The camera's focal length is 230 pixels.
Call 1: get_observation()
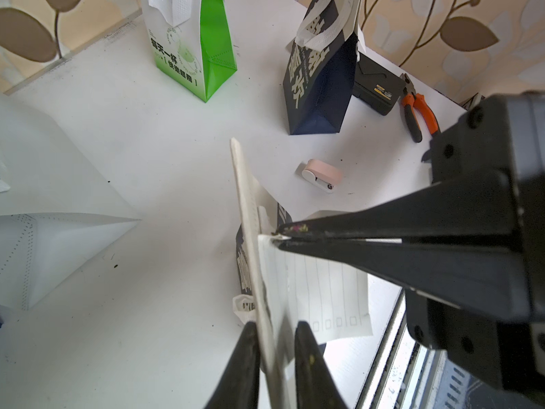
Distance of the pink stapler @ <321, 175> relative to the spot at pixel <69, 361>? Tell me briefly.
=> Roughly 0.405 m.
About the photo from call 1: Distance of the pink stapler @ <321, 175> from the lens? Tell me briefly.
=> 0.373 m.
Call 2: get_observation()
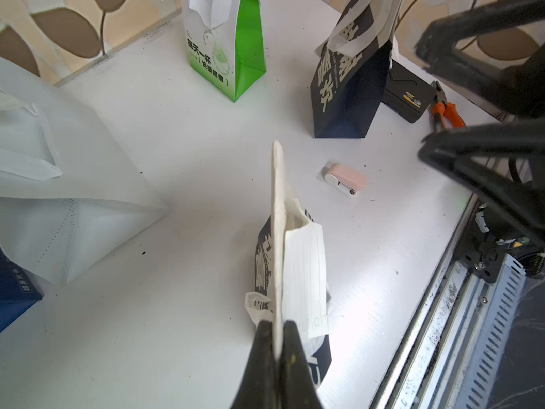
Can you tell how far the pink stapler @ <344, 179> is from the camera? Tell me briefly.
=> Close to 0.388 m.
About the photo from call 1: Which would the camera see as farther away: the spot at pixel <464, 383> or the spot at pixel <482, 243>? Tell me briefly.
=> That would be the spot at pixel <464, 383>.
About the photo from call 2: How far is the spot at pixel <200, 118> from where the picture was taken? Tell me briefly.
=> The spot at pixel <200, 118> sits about 0.425 m away.
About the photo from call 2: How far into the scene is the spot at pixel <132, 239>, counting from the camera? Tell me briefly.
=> 0.346 m or so.
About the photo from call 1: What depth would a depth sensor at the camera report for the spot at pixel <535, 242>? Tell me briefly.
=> About 0.070 m from the camera.
